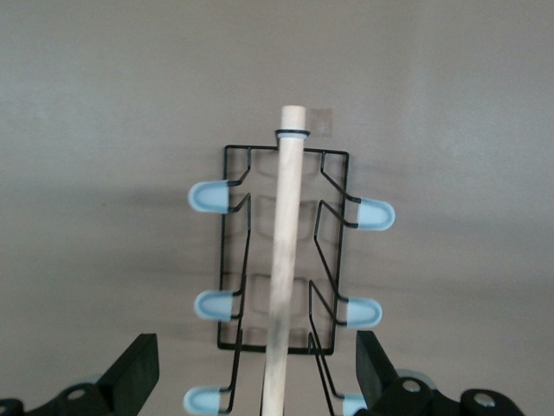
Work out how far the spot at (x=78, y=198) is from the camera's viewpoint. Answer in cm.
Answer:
37
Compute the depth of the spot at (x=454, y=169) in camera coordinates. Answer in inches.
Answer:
14
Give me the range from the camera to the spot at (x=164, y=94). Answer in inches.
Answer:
14
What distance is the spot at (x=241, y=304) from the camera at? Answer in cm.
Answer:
36
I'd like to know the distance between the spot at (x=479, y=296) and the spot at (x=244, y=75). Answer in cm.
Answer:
36
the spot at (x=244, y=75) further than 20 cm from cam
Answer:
Yes.
